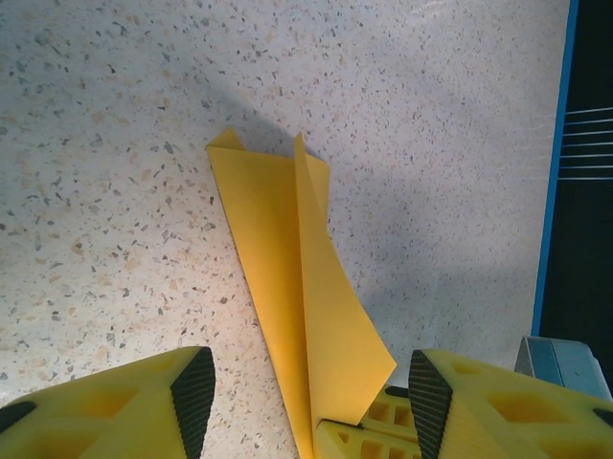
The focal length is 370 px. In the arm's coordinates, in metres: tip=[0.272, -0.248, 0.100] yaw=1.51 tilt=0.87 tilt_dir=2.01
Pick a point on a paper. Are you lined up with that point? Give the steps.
Paper: at (332, 363)
Going straight down, the gripper lands at: (157, 295)
Gap right in the picture ≈ 0.062 m
Gap up in the picture ≈ -0.035 m
Picture right, in the arm's axes = (cos(yaw), sin(yaw)) = (cos(1.51), sin(1.51)) = (0.061, 0.998)
Picture up, in the arm's axes = (-sin(yaw), cos(yaw)) = (-0.998, 0.061)
Move = gap right × picture right + gap up × picture up = 0.062 × (0.061, 0.998) + (-0.035) × (-0.998, 0.061) = (0.039, 0.060) m
New position = tip + move = (0.272, -0.248) + (0.039, 0.060) = (0.311, -0.188) m
Length of the move = √(0.039² + 0.060²) = 0.072 m
Lined up (within 0.02 m)? 0.072 ≥ 0.02, so no
